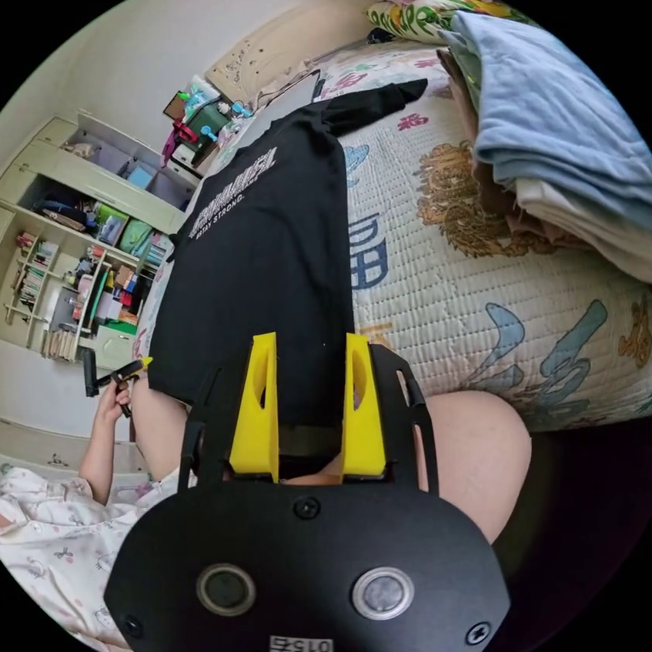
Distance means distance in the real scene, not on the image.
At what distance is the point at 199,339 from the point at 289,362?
0.639 ft

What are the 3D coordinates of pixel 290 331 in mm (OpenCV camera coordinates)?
(-36, 5, 220)

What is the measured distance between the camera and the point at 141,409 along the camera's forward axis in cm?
42.9

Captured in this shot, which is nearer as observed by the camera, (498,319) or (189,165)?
(498,319)

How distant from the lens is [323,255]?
22.8cm

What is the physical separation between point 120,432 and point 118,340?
1547mm

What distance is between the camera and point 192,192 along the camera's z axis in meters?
2.396

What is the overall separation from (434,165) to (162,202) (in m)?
3.157

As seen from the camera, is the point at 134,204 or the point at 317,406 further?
the point at 134,204

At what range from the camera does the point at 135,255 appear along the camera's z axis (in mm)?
1884

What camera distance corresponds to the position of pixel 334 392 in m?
0.185

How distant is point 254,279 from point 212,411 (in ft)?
0.752

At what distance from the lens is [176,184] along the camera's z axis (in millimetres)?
2228

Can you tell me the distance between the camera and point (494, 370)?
13.8 cm

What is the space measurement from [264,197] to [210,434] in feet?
1.259

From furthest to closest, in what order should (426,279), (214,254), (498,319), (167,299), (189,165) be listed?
(189,165) → (167,299) → (214,254) → (426,279) → (498,319)

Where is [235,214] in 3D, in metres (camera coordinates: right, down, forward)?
(-0.178, -0.229, 0.385)

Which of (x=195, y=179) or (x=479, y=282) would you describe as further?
(x=195, y=179)

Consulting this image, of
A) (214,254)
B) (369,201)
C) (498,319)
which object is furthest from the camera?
(214,254)

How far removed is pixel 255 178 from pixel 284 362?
16.29 inches

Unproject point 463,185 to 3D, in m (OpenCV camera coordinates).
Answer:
(0.139, -0.142, 0.171)

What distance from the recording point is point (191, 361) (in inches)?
12.26

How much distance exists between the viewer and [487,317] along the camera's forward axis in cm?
13.9
